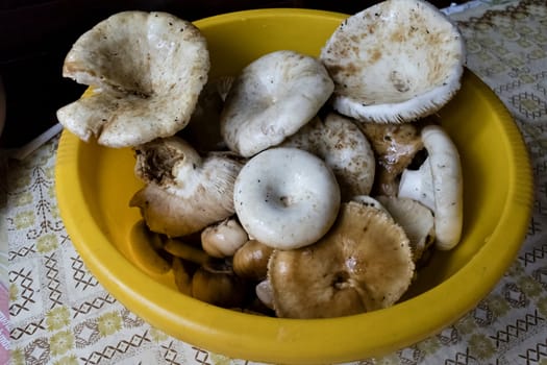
How far is the white mushroom cap near (135, 78) to the mushroom with dirt on cap near (344, 268)? Give it in centimeters.
Answer: 19.8 centimetres
Tell me the distance between the camera and the mushroom with dirt on cap near (344, 268). Give it in centimeters.
Answer: 54.2 centimetres
96 centimetres: is point (357, 220) farther than that from the camera? Reply YES or NO.
Answer: NO
Camera-wise, point (273, 164) or point (282, 30), which is closer?
Answer: Point (273, 164)
Are the camera and the white mushroom cap near (135, 78) less than 100 centimetres apart? Reply YES or NO.
Answer: YES
What's the straight distance from point (357, 220) over to point (381, 282)? Give it in centimeters.
Answer: 4.1 centimetres
Work out how far point (381, 282) is from the camera's viewpoint. Give it in centimeters.
Answer: 53.5 centimetres
